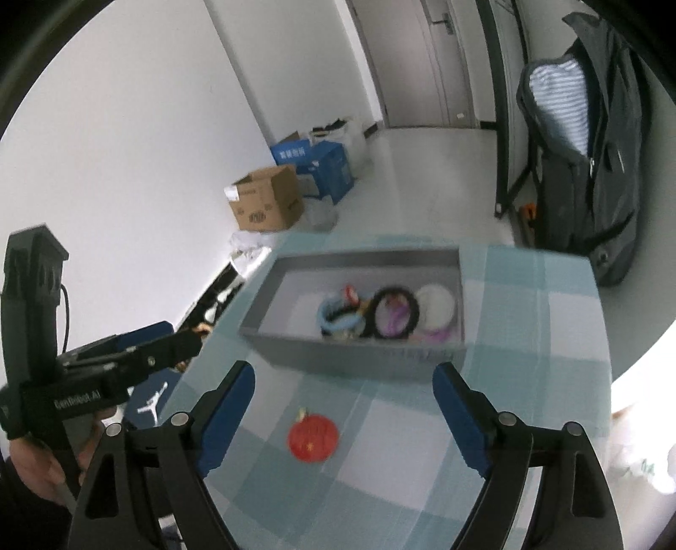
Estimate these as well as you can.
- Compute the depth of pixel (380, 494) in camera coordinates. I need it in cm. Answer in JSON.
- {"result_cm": 14.6}
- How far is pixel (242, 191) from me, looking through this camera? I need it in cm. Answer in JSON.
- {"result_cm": 90.6}
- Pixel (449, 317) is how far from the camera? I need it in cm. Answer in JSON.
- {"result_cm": 21.1}
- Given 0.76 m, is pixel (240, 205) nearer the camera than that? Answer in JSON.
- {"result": false}
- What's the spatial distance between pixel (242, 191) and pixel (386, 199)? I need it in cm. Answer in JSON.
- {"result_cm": 67.2}
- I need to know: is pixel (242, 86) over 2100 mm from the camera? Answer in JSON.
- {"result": false}
